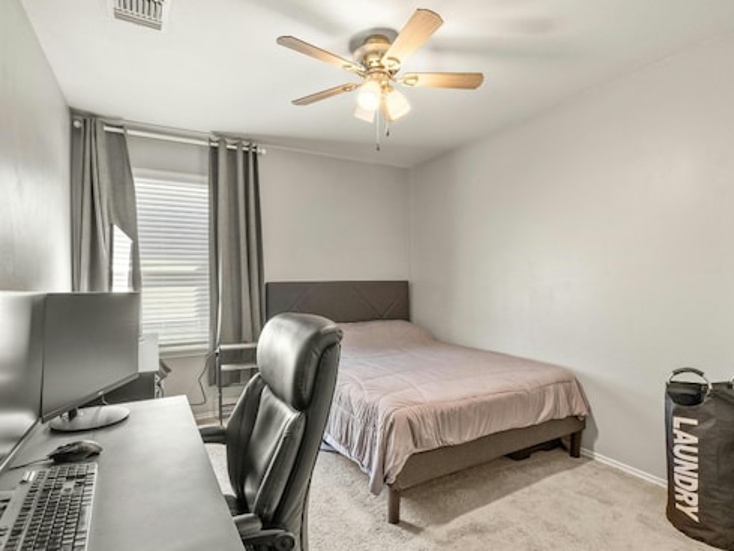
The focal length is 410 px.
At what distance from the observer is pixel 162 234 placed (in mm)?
3648

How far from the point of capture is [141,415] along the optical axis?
165cm

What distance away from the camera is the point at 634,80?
8.37 feet

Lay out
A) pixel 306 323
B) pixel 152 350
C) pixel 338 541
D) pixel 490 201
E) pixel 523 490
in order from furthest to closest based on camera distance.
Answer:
pixel 490 201 > pixel 152 350 > pixel 523 490 > pixel 338 541 > pixel 306 323

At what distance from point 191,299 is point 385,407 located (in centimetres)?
238

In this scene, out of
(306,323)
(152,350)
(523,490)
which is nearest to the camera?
(306,323)

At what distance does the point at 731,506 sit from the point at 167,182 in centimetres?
435

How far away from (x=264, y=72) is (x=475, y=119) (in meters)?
1.67

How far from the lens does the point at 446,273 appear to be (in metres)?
4.23

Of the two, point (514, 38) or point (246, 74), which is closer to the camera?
point (514, 38)

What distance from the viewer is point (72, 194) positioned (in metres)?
3.24

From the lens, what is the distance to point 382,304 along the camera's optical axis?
14.9 feet

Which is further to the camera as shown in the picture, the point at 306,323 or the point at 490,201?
the point at 490,201

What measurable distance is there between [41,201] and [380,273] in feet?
10.1

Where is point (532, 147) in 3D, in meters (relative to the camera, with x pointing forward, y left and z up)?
(3.25, -1.34, 1.03)

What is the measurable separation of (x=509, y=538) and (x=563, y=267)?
188 cm

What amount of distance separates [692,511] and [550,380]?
3.12 ft

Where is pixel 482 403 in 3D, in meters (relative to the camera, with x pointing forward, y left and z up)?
(2.31, -0.67, -0.74)

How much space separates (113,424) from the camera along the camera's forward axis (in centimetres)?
154

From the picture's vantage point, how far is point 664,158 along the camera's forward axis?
2.40 meters

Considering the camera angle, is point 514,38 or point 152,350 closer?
point 514,38

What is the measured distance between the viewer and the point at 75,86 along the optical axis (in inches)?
111

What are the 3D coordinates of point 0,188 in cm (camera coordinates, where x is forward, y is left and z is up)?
(156, 135, 32)
